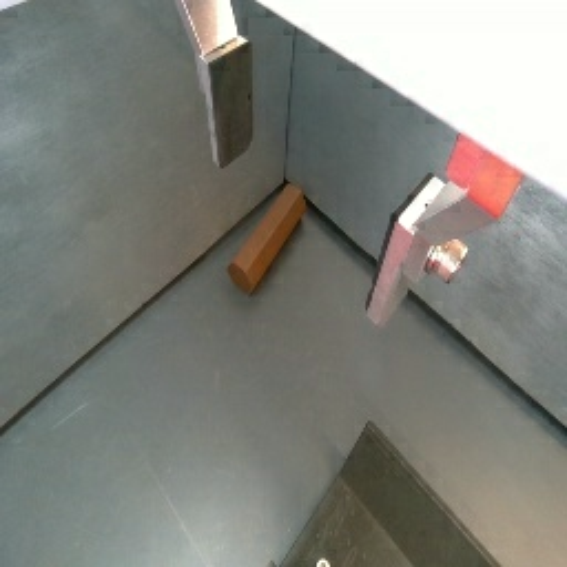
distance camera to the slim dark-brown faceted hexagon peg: 342 mm
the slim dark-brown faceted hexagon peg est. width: 32 mm
